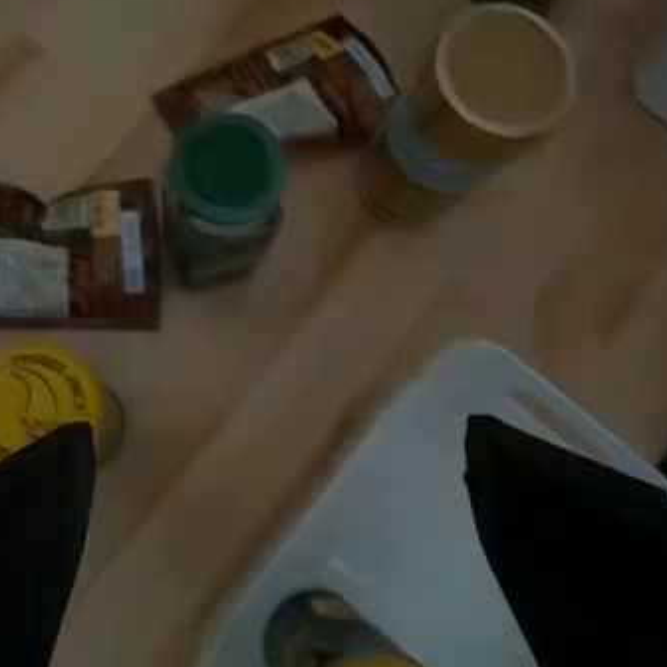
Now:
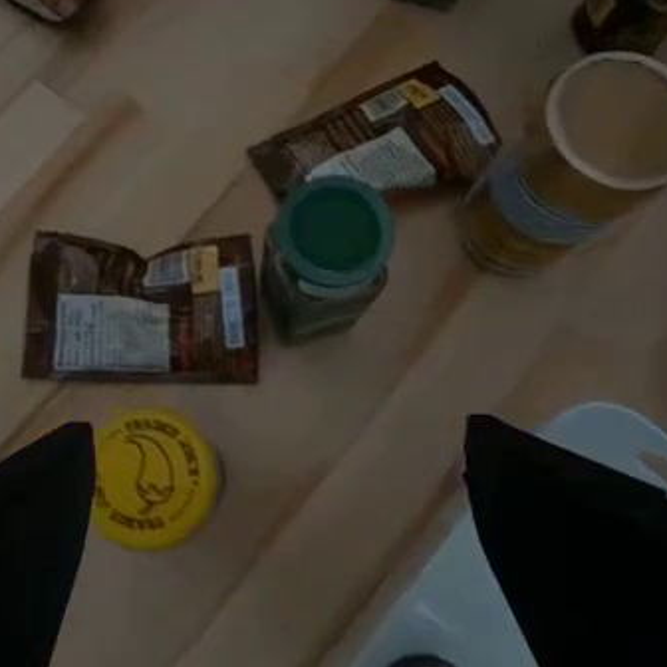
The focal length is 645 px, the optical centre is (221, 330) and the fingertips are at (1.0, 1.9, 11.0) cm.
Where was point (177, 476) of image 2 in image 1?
[62, 410]
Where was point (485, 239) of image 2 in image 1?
[382, 190]
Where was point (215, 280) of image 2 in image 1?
[116, 225]
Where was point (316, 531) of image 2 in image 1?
[216, 475]
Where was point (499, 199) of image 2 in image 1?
[394, 147]
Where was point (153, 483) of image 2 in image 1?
[38, 417]
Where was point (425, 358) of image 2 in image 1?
[324, 305]
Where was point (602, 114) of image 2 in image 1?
[486, 61]
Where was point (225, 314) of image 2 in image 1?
[125, 259]
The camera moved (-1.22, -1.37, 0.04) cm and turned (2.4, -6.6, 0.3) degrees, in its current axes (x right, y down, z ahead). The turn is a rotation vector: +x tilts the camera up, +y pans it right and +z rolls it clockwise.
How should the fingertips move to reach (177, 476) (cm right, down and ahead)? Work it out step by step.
In image 1: (62, 410)
Lens distortion: small
With the camera's turn undone = (62, 410) rotated by (-2.4, 6.6, -0.3) degrees = (139, 436)
Parallax in y = 436 − 476 = -40 px
Pixels from centre = 436 − 330 = 106 px
Depth = (focal length × move down − pixels from centre × move ahead) ÷ parallax = (645 × (-1.37) − 106 × 0.04) ÷ (-40) = (-883.65 − 4.24) ÷ (-40) = -887.89 ÷ (-40) = 22.2 cm
Right of the camera = (x − centre x) × depth ÷ focal length = (177 − 221) × 22.2 ÷ 645 = -1.5 cm
Down from the camera = (y − centre y) × depth ÷ focal length = (476 − 330) × 22.2 ÷ 645 = 5.0 cm
From the fingertips = (right, down, depth) − fingertips = (-1.5, 5.0, 22.2) − (1.0, 1.9, 11.0) = (-2.5, 3.1, 11.2) cm
Would closing now pinch that exact spot? no
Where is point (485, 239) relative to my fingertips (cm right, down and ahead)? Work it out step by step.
In image 1: (382, 190)
Lens distortion: small
With the camera's turn undone = (382, 190) rotated by (-2.4, 6.6, -0.3) degrees = (461, 212)
Parallax in y = 212 − 239 = -27 px
Pixels from centre = 212 − 330 = -118 px
Depth = (focal length × move down − pixels from centre × move ahead) ÷ parallax = (645 × (-1.37) − (-118) × 0.04) ÷ (-27) = (-883.65 − (-4.72)) ÷ (-27) = -878.93 ÷ (-27) = 32.6 cm
Right of the camera = (x − centre x) × depth ÷ focal length = (485 − 221) × 32.6 ÷ 645 = 13.3 cm
Down from the camera = (y − centre y) × depth ÷ focal length = (239 − 330) × 32.6 ÷ 645 = -4.6 cm
From the fingertips = (right, down, depth) − fingertips = (13.3, -4.6, 32.6) − (1.0, 1.9, 11.0) = (12.3, -6.5, 21.6) cm
Would closing now pinch that exact spot? no
